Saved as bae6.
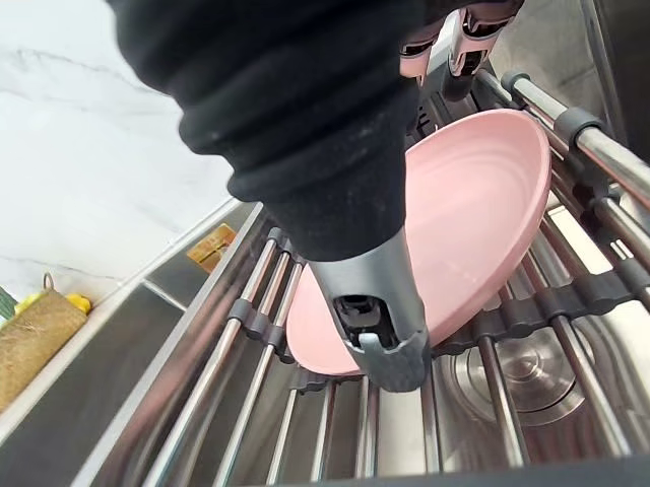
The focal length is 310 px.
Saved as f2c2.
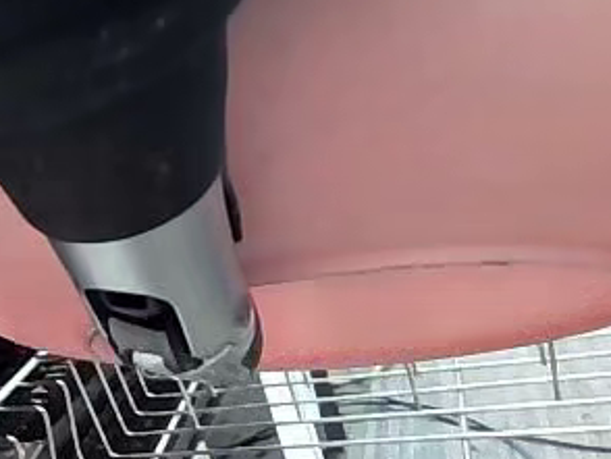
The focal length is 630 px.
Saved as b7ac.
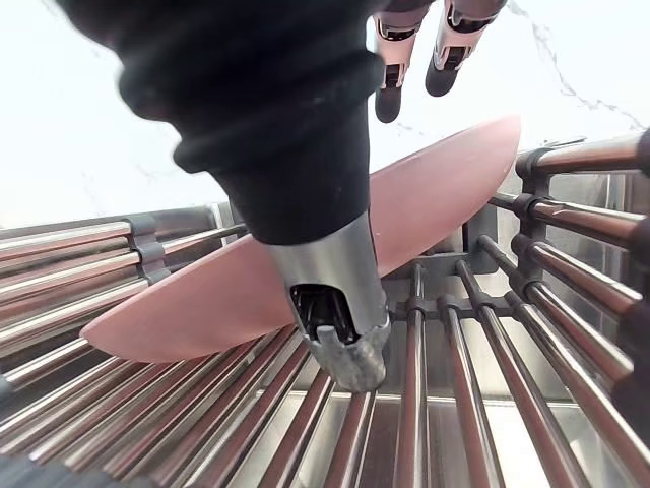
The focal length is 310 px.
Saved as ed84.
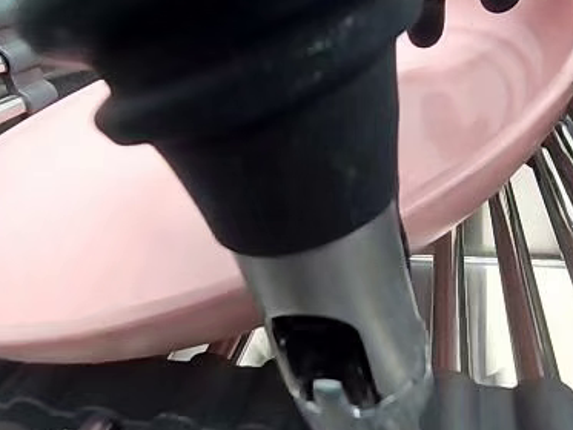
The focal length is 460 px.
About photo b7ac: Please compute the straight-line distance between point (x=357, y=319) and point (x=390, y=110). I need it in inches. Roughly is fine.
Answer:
~7 in
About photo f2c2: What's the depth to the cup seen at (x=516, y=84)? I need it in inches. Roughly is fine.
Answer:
~3 in
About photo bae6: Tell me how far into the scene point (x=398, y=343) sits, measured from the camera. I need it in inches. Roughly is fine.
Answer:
~3 in
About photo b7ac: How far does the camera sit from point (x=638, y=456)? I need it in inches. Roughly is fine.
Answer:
~2 in
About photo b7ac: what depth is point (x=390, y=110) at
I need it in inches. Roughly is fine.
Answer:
~8 in
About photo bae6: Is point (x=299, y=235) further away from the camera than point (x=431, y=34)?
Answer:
No
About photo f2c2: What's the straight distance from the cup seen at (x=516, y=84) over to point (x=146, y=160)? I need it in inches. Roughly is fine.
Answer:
~2 in
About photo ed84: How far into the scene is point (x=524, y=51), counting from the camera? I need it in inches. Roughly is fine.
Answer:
~6 in
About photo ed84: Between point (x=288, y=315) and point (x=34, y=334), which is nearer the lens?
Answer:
Point (x=288, y=315)
